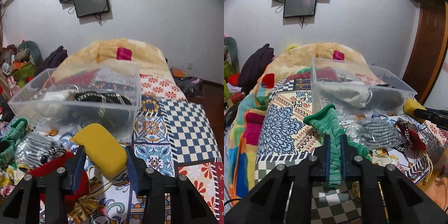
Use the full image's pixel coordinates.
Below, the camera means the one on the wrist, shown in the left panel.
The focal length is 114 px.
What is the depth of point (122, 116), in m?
0.137
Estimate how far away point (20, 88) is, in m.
0.843
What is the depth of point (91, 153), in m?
0.110
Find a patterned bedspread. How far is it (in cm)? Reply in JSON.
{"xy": [189, 125], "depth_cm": 18.3}
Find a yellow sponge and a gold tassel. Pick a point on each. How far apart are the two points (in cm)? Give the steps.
Yellow sponge: pixel (101, 146), depth ≈ 11.3 cm
Gold tassel: pixel (83, 205), depth ≈ 10.1 cm
Difference in the image plane ≈ 7.2 cm
Depth difference = 11.3 − 10.1 = 1.2 cm
Distance = √(difference in the image plane² + depth difference²) = √(7.2² + 1.2²) = 7.3 cm
